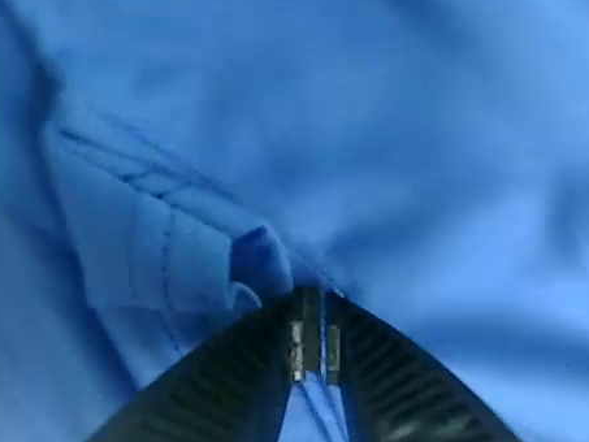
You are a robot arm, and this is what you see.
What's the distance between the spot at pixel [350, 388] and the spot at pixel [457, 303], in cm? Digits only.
4.4

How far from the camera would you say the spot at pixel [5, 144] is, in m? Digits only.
0.123

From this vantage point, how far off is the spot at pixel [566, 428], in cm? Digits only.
14.4

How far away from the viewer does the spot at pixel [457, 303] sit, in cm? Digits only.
13.4

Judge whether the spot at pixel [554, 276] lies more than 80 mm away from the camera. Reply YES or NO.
YES.

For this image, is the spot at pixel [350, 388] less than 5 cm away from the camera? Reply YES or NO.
NO.

